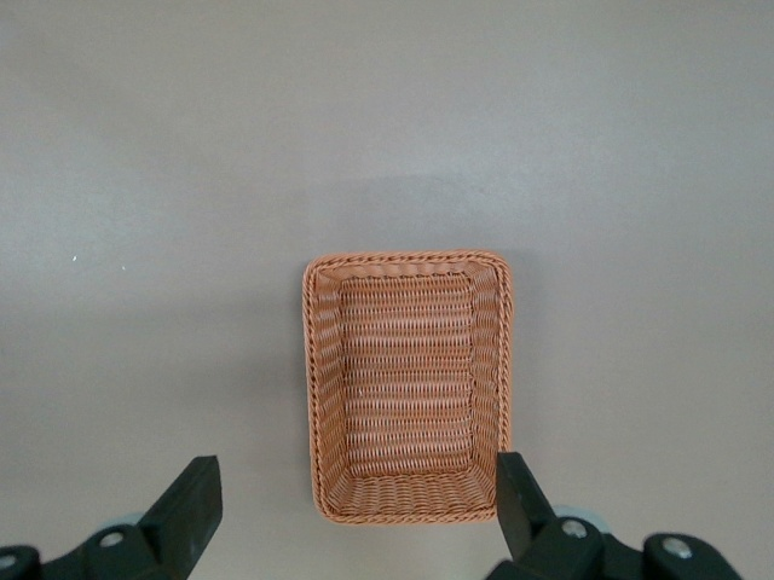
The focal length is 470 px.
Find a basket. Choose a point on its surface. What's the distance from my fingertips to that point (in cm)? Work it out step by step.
Where the fingertips would meet: pixel (359, 462), depth ≈ 16.4 cm
Basket: pixel (406, 329), depth ≈ 60.0 cm
Ahead = object depth - fingertip depth = 60.0 - 16.4 = 43.6 cm
Right of the fingertips ≈ 3.2 cm
Down from the fingertips ≈ -1.2 cm
Distance = √(ahead² + right² + down²) = √(43.6² + 3.2² + (-1.2)²) = 43.7 cm
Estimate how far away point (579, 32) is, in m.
0.551
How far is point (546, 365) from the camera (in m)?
0.607
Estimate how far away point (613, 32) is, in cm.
55.0
